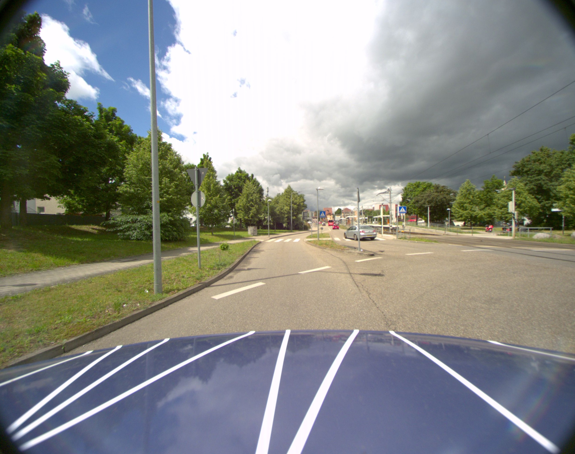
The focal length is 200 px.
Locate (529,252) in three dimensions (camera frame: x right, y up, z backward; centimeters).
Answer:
(1155, -113, -969)

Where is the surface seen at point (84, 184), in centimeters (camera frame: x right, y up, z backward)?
(-1088, 240, -1074)

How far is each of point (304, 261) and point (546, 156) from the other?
44.4 meters

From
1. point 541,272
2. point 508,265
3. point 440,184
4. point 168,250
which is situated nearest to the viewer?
point 541,272

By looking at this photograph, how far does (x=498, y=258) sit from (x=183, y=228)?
18.7m

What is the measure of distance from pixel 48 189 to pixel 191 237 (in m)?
9.75

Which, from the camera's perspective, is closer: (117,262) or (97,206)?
(117,262)

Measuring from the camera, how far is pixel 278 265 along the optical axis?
9.10m

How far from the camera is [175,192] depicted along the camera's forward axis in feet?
49.7

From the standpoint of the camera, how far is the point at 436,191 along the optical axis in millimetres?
45466

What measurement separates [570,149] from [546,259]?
120ft

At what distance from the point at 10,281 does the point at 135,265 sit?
312 cm

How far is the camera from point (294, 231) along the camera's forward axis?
40.0 m

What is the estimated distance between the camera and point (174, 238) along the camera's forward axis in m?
15.5

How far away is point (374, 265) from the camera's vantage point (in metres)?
8.18

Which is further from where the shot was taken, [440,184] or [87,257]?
[440,184]

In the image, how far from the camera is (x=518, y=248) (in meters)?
11.6

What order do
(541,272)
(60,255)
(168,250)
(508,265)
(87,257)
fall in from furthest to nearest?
(168,250) > (87,257) > (60,255) > (508,265) > (541,272)

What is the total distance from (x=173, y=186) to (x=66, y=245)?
6.93 m

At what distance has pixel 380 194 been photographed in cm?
3687

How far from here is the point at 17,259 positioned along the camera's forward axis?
716 cm

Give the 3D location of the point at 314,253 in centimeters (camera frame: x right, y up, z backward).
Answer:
(157, -147, -1236)
